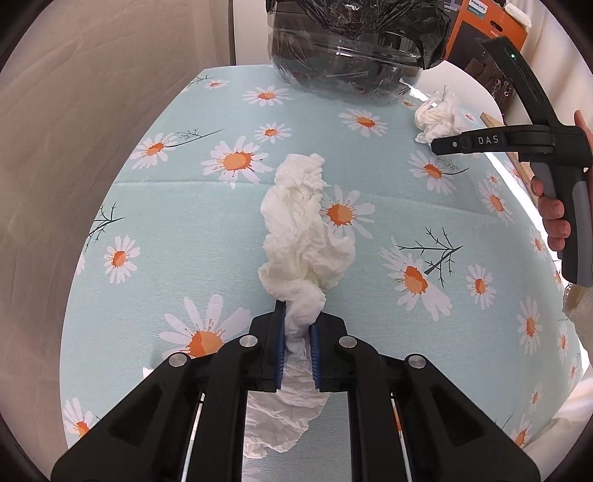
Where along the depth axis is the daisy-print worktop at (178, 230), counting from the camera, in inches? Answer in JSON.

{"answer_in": 6.2}

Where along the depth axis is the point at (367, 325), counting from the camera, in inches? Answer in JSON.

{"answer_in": 5.2}

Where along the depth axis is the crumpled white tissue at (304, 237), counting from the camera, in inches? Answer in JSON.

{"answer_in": 4.1}

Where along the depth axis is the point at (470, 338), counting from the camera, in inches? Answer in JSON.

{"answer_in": 5.0}

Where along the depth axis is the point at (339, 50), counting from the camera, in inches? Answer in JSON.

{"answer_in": 7.2}

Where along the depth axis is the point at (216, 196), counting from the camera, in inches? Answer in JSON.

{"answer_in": 6.8}

